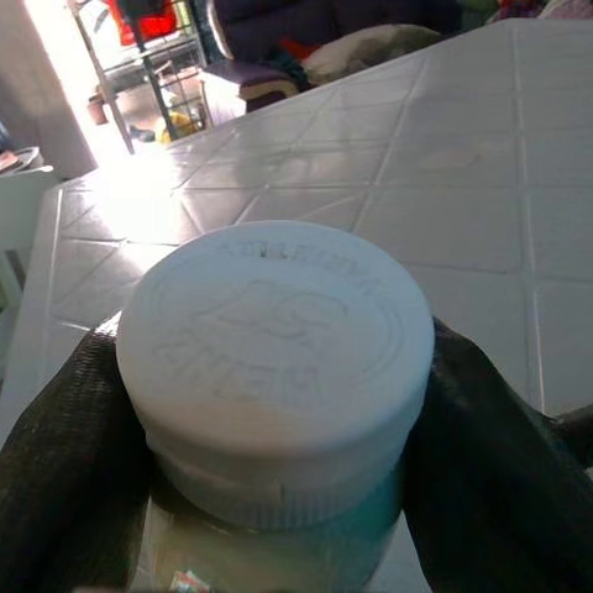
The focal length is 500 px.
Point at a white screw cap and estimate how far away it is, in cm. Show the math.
Pixel: (273, 360)
Endpoints: (143, 426), (430, 312)
Size in the image = sqrt((430 - 143)^2 + (426 - 312)^2) = 309 px
Actual size: about 3.9 cm
Distance = focal length * actual size / size in the image = 500 * 3.9 / 309 = 6.3 cm
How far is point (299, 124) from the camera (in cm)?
61.5
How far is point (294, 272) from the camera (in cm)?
6.8
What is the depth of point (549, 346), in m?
0.235
